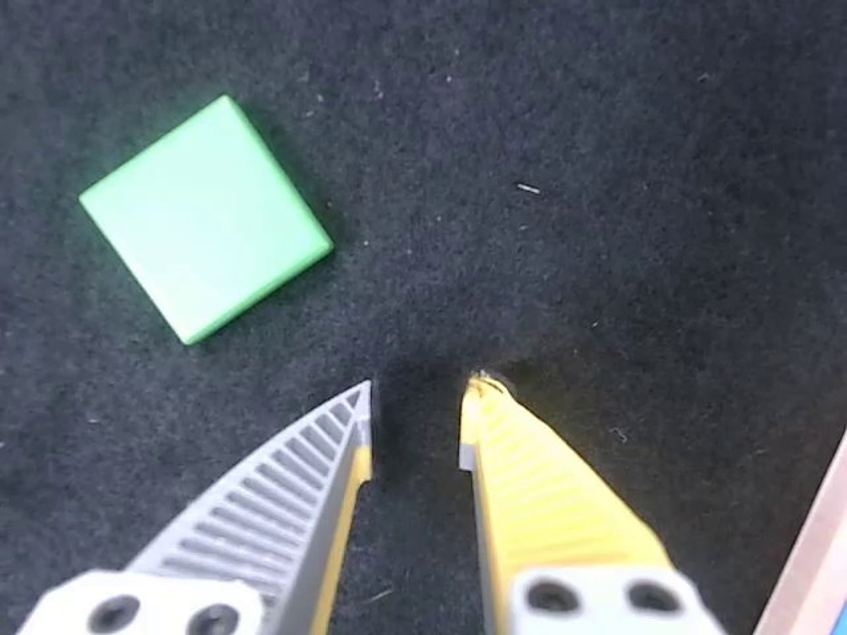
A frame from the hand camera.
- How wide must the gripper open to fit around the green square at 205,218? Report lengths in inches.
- 1.4 in
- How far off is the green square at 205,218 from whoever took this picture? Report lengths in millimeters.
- 114 mm
